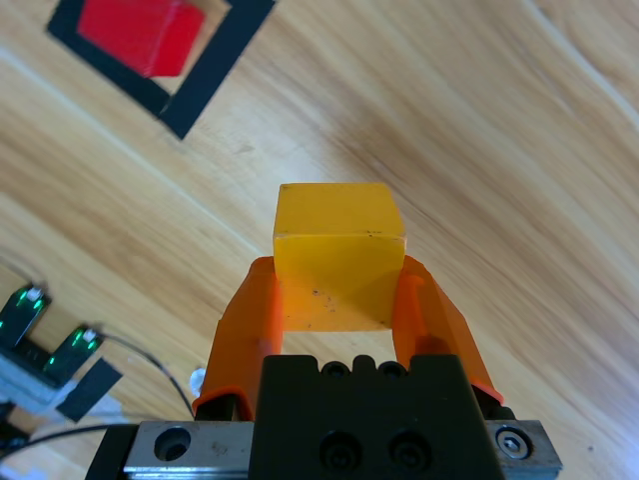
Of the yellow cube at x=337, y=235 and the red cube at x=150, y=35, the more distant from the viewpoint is the red cube.
